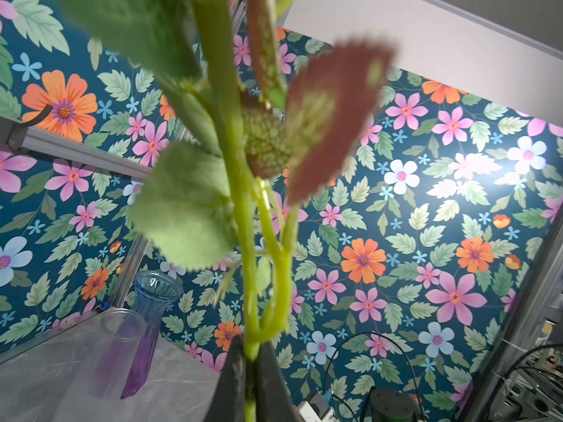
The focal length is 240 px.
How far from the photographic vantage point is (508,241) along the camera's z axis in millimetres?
692

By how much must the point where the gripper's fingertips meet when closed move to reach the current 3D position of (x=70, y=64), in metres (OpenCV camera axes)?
(-0.320, -0.269, 0.243)

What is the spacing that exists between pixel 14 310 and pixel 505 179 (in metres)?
1.164

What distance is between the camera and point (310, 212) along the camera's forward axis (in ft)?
2.316

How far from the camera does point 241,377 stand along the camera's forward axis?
0.219 feet

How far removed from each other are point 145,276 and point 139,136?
31.5 cm

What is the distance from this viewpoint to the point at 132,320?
14.25 inches

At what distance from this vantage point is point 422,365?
69.3 cm

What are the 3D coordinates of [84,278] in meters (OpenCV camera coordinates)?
(-0.503, 0.161, 0.542)

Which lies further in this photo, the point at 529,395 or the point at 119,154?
the point at 529,395

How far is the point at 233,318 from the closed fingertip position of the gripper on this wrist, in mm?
678

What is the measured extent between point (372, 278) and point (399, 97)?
0.480 m

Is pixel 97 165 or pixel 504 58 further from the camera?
pixel 504 58

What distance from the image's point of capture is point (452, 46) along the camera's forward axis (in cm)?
79.0

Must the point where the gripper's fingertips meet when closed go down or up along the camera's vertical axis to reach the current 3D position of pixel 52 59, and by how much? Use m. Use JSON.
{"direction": "up", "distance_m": 0.261}

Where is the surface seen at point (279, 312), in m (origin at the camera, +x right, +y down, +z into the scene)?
(-0.001, 0.036, 0.090)

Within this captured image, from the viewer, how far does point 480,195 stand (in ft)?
2.279

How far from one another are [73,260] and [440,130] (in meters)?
0.980

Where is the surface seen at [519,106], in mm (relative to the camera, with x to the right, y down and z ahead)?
(694, -290, 796)

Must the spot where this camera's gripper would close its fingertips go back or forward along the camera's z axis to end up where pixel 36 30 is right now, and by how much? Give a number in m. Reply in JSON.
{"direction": "forward", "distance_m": 0.188}

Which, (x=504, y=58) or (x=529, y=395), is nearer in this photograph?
(x=529, y=395)

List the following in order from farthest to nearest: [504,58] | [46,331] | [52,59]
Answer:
[504,58] > [46,331] > [52,59]

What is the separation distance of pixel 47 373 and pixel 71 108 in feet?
1.533

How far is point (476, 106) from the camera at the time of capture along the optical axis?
0.698 meters

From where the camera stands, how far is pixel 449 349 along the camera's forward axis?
0.692 meters

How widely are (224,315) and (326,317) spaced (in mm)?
302

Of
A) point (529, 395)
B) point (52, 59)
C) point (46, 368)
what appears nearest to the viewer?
point (52, 59)
